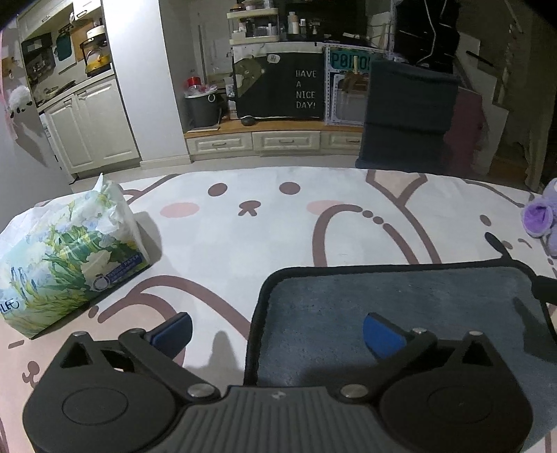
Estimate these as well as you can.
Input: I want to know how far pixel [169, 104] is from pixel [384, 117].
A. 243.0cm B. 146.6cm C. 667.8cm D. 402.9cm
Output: B. 146.6cm
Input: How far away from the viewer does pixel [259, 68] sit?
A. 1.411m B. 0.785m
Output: A. 1.411m
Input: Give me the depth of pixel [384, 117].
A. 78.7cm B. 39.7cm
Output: A. 78.7cm
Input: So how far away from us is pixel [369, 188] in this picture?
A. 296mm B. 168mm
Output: A. 296mm
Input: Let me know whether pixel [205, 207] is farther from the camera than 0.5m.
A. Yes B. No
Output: B. No
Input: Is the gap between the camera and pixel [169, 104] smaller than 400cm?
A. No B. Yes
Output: B. Yes
